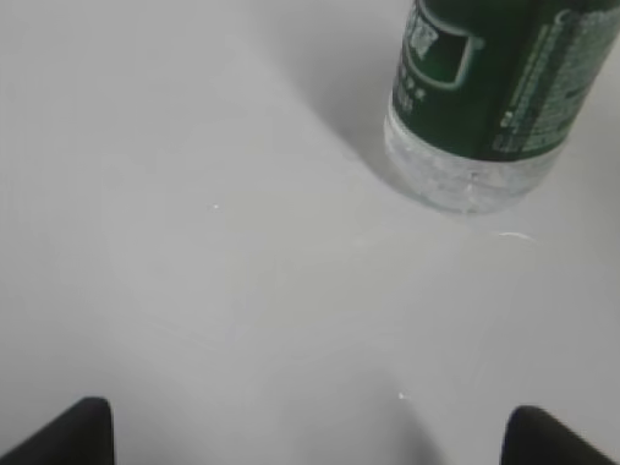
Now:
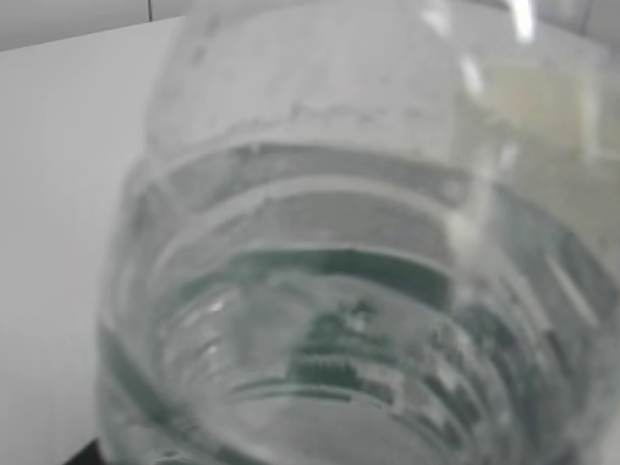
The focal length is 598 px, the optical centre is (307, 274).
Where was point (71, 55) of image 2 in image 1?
out of view
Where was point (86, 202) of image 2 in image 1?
out of view
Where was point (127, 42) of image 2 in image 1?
out of view
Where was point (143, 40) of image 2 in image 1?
out of view
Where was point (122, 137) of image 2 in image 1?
out of view
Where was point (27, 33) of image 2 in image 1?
out of view
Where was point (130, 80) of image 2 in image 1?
out of view
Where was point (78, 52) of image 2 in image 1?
out of view
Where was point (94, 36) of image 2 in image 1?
out of view
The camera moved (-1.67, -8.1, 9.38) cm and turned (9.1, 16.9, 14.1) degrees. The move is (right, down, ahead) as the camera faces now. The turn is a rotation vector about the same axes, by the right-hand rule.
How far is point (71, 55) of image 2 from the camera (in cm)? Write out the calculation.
In image 1: out of view, so can't triangulate
Depth by eye ≈ 38.3 cm
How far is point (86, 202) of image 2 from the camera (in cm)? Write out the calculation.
In image 1: out of view, so can't triangulate
Depth by eye ≈ 26.5 cm
